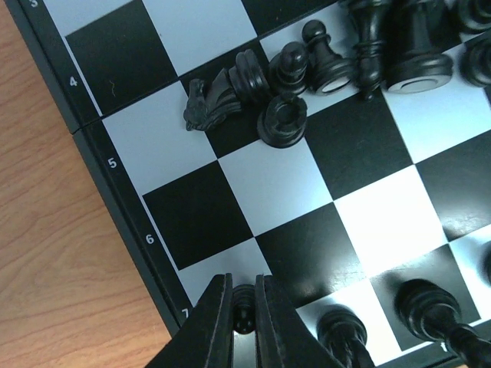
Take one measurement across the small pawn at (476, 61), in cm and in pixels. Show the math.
True size ≈ 1.3 cm
Opposite edges: (476, 44), (476, 85)
Apparent size = 85 - 44 = 41 px
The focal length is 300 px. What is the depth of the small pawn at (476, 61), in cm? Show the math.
Distance from the camera = focal length · true size / apparent size = 300 · 1.3 / 41 = 9.5 cm
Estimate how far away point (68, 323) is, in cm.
13.3
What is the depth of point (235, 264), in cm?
11.1
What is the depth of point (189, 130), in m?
0.10
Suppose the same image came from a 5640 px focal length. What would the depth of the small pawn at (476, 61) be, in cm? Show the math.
Distance from the camera = focal length · true size / apparent size = 5640 · 1.3 / 41 = 178.8 cm
